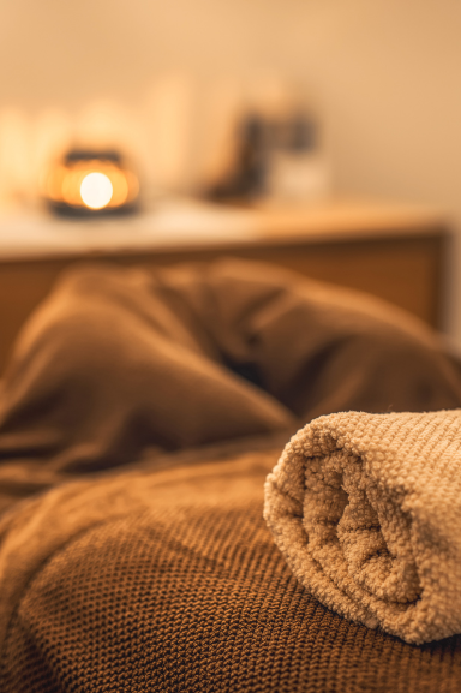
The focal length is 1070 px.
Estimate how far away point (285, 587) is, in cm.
72.5
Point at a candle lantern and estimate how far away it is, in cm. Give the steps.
Position in the image: (91, 184)
Edges: (42, 184), (138, 184)
Size in pixels = 138 − 42 = 96 px
Actual size ≈ 13.0 cm
Depth = focal length × actual size ÷ size in pixels = 1070 × 13.0 ÷ 96 = 144.9 cm
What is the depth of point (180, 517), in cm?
77.7
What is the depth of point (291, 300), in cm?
97.6
